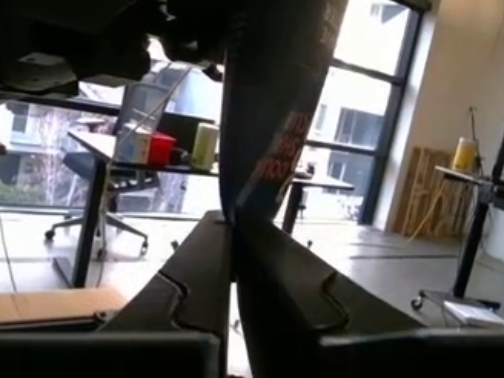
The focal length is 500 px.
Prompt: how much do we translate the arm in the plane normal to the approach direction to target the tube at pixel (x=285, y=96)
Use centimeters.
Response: 1 cm right, then 3 cm up

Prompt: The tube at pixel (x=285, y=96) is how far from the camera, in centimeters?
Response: About 10 cm

